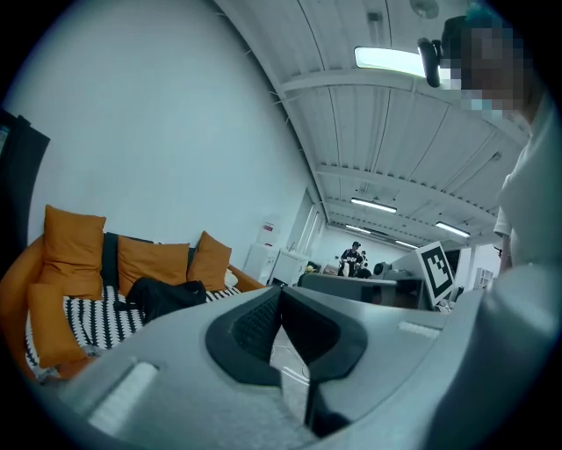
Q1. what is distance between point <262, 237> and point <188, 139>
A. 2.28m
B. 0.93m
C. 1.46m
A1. C

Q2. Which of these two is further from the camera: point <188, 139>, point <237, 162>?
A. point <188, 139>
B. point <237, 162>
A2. B

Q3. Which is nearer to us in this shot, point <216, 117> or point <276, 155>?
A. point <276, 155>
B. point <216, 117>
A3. B

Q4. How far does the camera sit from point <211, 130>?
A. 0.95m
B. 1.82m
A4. A

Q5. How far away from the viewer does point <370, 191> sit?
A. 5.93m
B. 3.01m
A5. B

